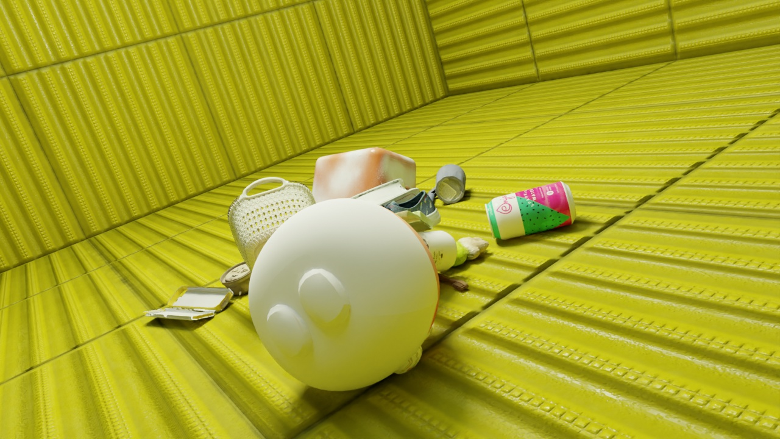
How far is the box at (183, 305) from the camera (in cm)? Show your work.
Endpoints: (145, 314), (233, 293)
True size: about 20.8 cm
Size in pixels = sqrt((233 - 145)^2 + (314 - 293)^2) = 90 px
Focal length: about 560 px
Distance = focal length * true size / size in pixels = 560 * 20.8 / 90 = 129.4 cm
